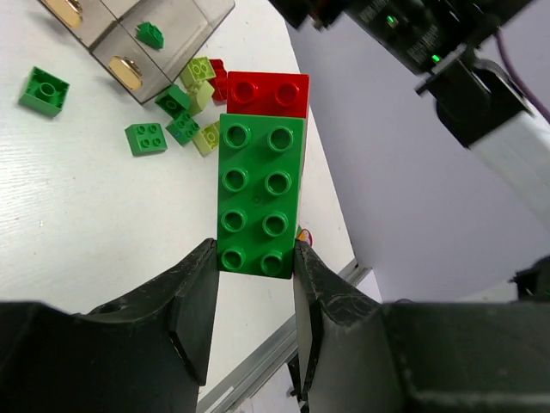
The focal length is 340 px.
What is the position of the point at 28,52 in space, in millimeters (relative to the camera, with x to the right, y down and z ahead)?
(-238, -155, 330)

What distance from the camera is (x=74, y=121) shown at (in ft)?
1.156

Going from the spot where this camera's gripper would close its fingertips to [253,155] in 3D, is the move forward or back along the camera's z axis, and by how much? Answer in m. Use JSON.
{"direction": "back", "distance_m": 0.022}

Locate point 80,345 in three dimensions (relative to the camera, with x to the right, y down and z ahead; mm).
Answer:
(-26, 18, 45)

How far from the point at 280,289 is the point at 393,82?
48.3cm

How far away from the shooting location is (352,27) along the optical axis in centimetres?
71.6

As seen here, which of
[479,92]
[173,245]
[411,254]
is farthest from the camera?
[411,254]

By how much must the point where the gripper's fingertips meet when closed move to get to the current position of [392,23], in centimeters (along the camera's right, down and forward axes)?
(11.5, -18.2, 14.8)

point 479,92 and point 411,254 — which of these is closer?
point 479,92

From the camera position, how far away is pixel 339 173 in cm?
81.4

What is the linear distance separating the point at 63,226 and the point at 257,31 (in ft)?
1.684

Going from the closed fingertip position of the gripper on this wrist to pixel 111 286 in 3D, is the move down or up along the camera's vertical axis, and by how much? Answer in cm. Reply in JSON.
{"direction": "down", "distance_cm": 6.4}

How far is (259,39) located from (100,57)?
35.5 centimetres

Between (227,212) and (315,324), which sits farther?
(227,212)

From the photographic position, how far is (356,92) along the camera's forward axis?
0.745 m

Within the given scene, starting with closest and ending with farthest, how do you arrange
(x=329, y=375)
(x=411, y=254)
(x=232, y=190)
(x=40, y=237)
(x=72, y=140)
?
(x=329, y=375)
(x=232, y=190)
(x=40, y=237)
(x=72, y=140)
(x=411, y=254)

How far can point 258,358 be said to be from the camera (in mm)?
496

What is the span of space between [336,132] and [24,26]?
0.613 metres

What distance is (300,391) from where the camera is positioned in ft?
1.754

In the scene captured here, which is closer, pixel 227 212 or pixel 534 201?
pixel 227 212

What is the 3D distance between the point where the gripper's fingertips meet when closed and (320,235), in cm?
55.2

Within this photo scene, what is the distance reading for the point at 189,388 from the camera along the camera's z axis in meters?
0.092

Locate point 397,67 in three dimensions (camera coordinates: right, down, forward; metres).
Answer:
(0.264, -0.291, 0.686)

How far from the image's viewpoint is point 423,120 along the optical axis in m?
0.684

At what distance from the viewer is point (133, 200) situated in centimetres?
38.9

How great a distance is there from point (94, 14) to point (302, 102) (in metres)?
0.321

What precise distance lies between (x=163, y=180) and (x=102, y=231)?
0.333ft
